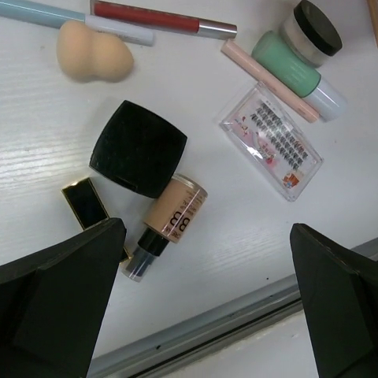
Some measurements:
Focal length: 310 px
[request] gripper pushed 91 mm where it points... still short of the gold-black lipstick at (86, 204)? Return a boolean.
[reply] False
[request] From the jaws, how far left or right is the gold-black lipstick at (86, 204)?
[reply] 97 mm to the left
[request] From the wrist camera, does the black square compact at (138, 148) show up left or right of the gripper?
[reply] Left
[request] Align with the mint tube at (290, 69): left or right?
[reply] Right
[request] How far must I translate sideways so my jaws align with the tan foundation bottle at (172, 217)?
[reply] 32 mm to the left
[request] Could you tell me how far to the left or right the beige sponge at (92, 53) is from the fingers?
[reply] 88 mm to the left
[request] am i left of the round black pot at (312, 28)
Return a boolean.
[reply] True
